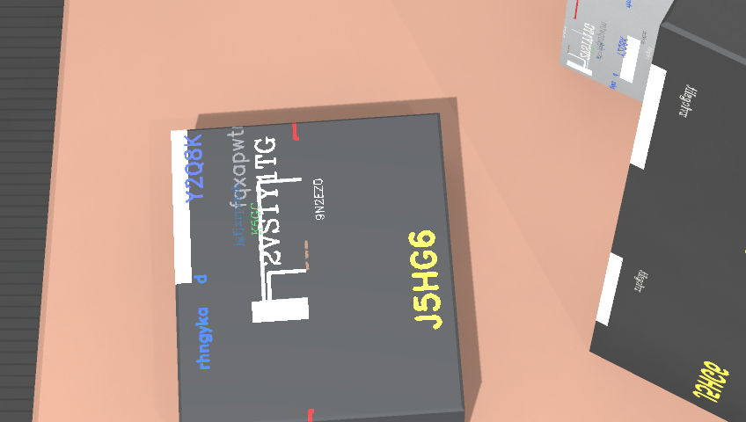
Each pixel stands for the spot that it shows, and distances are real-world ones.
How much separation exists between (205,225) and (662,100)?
167 millimetres

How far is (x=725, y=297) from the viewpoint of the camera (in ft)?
1.601

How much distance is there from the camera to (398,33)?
60.5 centimetres

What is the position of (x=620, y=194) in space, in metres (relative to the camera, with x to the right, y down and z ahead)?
(0.069, -0.005, 0.584)

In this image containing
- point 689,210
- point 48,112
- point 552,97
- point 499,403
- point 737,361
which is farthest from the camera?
point 48,112

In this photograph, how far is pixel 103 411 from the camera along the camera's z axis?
562 millimetres

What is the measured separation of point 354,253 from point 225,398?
2.02 inches

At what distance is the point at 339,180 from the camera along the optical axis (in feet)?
1.821

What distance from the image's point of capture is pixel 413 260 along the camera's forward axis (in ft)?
1.789

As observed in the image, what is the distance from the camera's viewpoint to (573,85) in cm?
59.8

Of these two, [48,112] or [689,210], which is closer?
[689,210]

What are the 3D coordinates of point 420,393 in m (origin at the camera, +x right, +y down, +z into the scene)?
(0.012, 0.046, 0.531)

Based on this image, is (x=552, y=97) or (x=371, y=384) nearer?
(x=371, y=384)

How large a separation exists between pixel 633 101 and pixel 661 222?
5.07 inches

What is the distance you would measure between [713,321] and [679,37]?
12.5cm

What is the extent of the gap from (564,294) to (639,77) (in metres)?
0.065

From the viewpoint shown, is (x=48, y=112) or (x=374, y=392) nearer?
(x=374, y=392)

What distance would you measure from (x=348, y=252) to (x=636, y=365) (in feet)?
0.270

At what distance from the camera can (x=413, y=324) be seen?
1.766 feet

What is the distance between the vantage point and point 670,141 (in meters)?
0.435

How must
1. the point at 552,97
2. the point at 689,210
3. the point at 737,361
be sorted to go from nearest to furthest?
the point at 689,210 < the point at 737,361 < the point at 552,97

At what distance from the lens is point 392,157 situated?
55.7 cm

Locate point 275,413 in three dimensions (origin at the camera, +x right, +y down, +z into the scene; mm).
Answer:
(-25, 51, 530)
